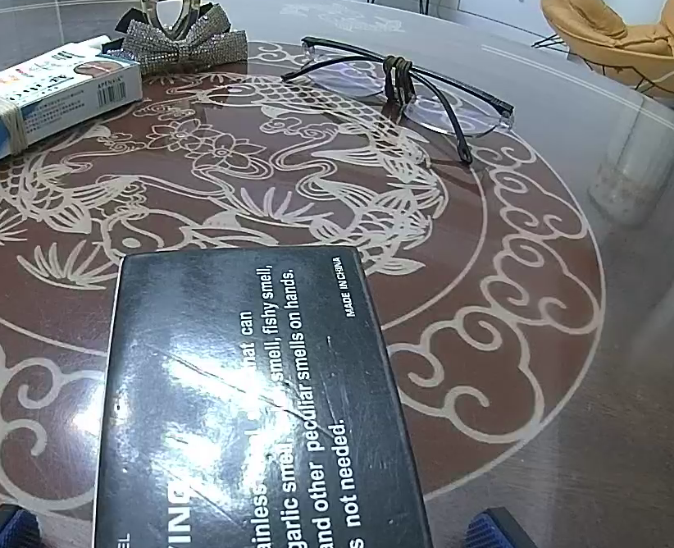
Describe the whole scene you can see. A dark, shiny table decorated with pale fish, flower and cloud patterns fills most of the view. On it are a black box with white printing, a pair of glasses, a sparkly bow and a white and blue box with a band around it. A yellow-orange chair stands in the background.
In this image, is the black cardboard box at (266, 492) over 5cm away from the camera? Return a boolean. true
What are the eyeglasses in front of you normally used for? They are worn to help a person see more clearly.
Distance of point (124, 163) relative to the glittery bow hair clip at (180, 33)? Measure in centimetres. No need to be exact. Estimated: 12cm.
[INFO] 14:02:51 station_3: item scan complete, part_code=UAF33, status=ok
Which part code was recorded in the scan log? UAF33
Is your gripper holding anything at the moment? No, your gripper's fingers are spread apart and don't appear to be holding anything.
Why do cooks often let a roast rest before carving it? Resting helps the meat keep more of its juices when it is cut.
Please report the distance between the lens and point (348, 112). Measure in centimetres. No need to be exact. About 27cm.
